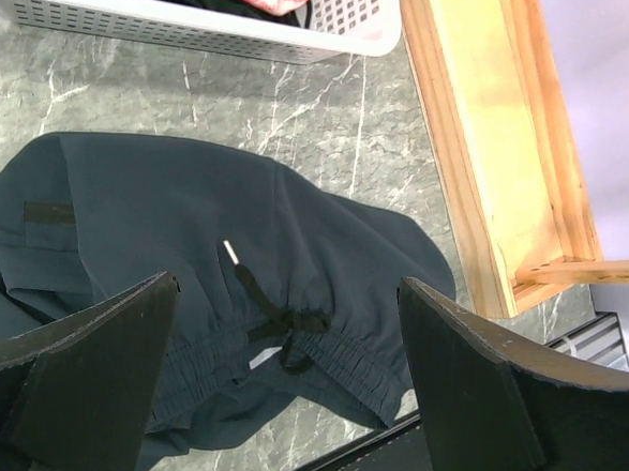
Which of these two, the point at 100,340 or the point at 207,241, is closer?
the point at 100,340

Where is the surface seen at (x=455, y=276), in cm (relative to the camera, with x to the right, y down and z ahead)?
(17.6, 5.2, 52.8)

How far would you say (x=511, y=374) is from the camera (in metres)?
0.071

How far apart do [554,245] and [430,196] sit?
0.253m

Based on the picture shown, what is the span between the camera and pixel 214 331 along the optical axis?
291 mm

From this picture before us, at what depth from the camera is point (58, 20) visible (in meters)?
0.305

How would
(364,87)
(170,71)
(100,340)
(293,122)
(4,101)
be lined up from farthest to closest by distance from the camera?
1. (364,87)
2. (293,122)
3. (170,71)
4. (4,101)
5. (100,340)

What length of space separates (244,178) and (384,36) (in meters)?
0.181

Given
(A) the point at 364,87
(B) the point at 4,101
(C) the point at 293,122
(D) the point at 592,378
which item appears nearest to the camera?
(D) the point at 592,378

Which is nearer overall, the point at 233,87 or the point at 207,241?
the point at 207,241

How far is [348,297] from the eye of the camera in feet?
1.169

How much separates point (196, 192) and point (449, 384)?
0.834 ft

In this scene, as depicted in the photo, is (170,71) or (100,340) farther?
(170,71)

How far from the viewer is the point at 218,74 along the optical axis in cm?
39.5

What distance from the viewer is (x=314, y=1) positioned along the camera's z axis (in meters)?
0.438

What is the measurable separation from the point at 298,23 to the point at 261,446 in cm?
42.1

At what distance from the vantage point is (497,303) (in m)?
0.505

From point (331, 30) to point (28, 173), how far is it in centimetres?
30.7

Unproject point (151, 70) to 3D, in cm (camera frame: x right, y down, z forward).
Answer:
(-14.4, -14.6, 36.4)

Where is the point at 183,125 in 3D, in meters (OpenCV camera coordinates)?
(-0.118, -0.099, 0.373)

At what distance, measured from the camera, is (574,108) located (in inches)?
27.76

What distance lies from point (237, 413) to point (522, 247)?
451 millimetres

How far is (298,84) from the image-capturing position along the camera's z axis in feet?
1.445
